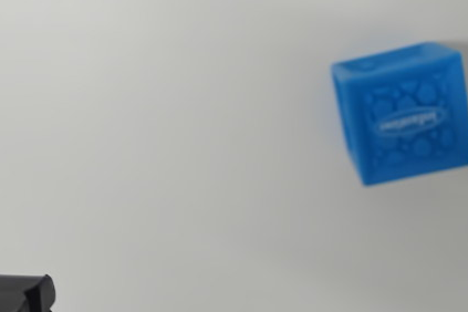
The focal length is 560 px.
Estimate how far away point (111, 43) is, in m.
0.295
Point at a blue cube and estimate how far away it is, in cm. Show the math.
Position in the image: (403, 97)
Edges: (343, 125), (467, 99)
Size in the image = √((467 - 343)² + (125 - 99)²) = 127 px
True size ≈ 5.8 cm
Depth = focal length · true size / size in the image = 560 · 5.8 / 127 = 25.6 cm
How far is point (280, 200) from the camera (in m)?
0.321
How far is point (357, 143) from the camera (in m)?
0.263
